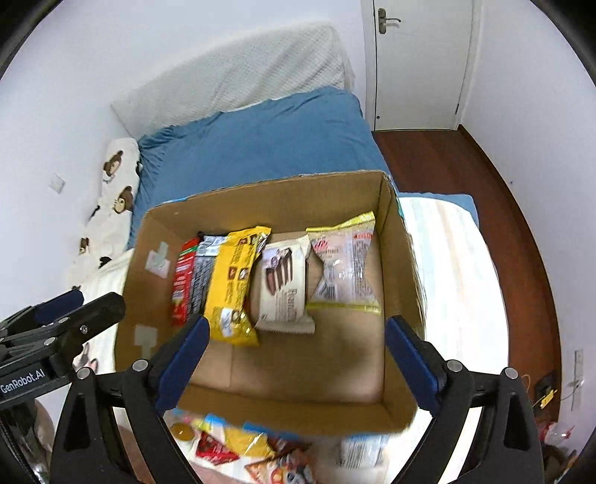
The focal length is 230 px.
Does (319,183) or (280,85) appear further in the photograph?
(280,85)

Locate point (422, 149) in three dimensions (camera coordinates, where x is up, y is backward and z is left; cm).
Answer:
(74.1, -136.2, -90.2)

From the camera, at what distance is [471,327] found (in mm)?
212

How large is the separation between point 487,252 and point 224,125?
1.280 m

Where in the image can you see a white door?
(417,63)

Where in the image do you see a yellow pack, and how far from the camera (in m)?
(232, 283), 0.272 m

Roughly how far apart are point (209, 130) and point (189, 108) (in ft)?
0.919

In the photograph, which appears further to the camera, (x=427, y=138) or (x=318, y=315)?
(x=427, y=138)

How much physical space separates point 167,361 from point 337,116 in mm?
1114

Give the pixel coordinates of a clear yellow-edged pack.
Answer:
(344, 271)

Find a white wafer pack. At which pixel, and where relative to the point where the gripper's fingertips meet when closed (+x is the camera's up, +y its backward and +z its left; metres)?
[283, 286], offset (-0.004, -0.139, 0.017)

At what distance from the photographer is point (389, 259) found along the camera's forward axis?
0.235m

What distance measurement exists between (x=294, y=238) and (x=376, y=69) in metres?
1.436

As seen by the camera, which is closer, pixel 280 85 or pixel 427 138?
pixel 280 85

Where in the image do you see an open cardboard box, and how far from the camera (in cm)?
(260, 190), 24.9 cm

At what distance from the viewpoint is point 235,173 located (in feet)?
2.948

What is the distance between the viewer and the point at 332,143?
85.2 centimetres

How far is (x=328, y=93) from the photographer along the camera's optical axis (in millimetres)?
1036

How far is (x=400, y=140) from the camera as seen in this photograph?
1423 millimetres

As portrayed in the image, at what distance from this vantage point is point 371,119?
1.414 m

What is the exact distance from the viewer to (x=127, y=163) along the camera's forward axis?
951 millimetres

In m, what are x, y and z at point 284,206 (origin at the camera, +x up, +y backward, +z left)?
(0.054, -0.273, 0.015)
